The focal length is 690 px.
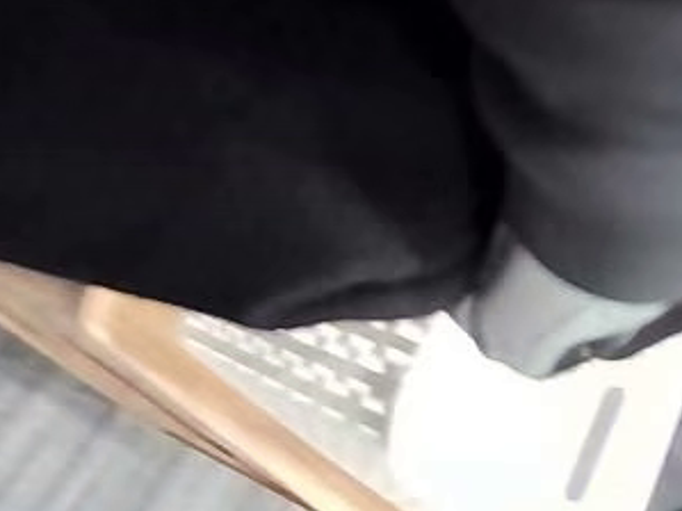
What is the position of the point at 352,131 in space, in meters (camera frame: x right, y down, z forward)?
(0.002, -0.018, 0.100)

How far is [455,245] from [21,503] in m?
0.847

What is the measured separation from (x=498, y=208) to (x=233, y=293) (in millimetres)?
45

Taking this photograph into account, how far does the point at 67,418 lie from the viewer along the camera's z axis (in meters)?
0.824

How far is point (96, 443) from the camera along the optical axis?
855mm

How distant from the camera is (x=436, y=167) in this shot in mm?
93

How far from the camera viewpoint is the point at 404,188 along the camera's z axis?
9.4cm

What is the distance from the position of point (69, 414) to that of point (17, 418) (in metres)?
0.058

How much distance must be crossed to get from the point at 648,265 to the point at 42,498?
878 mm

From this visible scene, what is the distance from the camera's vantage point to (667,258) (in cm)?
7.4

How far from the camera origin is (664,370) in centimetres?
51.4

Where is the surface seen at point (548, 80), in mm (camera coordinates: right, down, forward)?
(20, -16, 64)

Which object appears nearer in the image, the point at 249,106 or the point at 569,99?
the point at 569,99

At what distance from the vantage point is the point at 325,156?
107mm

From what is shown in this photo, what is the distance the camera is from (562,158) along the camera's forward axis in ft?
0.229

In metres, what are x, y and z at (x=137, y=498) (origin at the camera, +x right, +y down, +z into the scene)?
(-0.256, 0.310, 0.906)

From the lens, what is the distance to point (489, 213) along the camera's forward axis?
0.311 feet

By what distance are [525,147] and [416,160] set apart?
2.2cm

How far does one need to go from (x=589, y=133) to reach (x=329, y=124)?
0.158 ft
